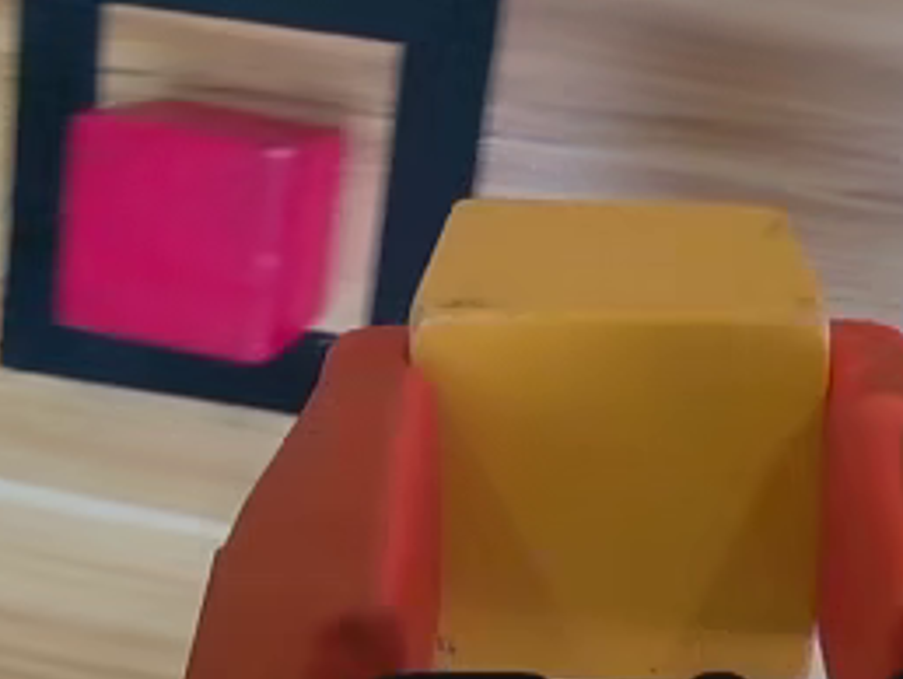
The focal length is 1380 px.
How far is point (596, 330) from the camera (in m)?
0.132
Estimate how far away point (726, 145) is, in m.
0.272
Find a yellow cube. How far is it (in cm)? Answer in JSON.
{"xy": [621, 358], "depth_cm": 13.3}
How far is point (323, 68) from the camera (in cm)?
27.9
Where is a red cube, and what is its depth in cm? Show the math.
Location: (201, 208)
Opposite edges: (61, 211), (332, 248)
Size in the image = sqrt((332 - 61)^2 + (248 - 211)^2) = 274 px
Actual size ≈ 5.2 cm
Depth = focal length * actual size / size in the image = 1380 * 5.2 / 274 = 26.2 cm
